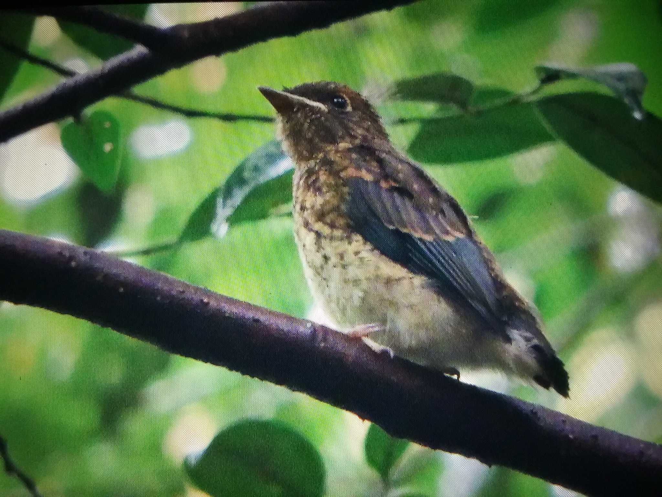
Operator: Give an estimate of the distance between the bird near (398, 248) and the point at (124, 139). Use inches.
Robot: 3.7 in
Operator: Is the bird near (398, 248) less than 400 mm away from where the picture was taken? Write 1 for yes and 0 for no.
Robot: 1
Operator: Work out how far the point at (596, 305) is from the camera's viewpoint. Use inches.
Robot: 12.0 in
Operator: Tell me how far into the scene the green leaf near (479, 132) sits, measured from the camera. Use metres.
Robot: 0.306 m
